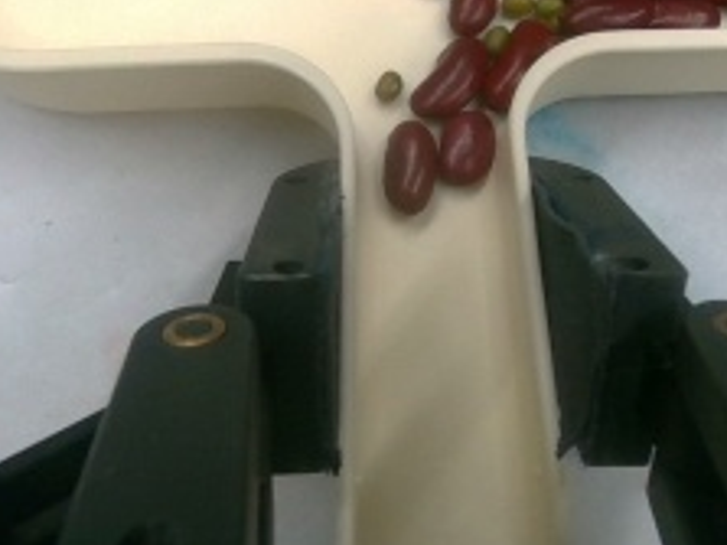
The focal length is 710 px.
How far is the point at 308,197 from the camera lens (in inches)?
3.70

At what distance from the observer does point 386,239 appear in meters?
0.107

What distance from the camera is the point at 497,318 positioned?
102 millimetres

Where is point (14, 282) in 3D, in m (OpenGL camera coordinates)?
(-0.057, -0.002, -0.117)

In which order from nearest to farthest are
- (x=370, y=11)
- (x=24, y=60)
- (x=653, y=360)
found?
(x=653, y=360) < (x=24, y=60) < (x=370, y=11)

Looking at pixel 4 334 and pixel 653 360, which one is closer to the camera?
pixel 653 360

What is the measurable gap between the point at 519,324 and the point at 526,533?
0.093 feet

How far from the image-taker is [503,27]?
117mm

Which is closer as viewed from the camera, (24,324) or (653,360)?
(653,360)

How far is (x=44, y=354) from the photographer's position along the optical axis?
0.374ft

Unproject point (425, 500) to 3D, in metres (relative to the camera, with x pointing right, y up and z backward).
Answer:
(0.009, -0.031, -0.097)

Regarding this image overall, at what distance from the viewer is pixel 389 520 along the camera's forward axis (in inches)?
3.80

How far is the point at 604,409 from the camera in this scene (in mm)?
79

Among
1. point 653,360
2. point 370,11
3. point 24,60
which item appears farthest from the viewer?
point 370,11

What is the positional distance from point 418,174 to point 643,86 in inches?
1.67

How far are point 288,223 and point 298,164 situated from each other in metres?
0.027

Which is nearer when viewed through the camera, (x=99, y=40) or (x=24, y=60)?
(x=24, y=60)

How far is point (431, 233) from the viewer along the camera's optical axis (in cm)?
10.6

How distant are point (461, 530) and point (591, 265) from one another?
0.138ft

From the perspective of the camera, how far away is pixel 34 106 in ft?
0.399

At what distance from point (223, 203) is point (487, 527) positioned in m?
0.065

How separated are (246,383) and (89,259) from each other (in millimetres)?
63

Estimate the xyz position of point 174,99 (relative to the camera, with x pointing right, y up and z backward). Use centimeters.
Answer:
(-3.1, 2.8, -11.6)
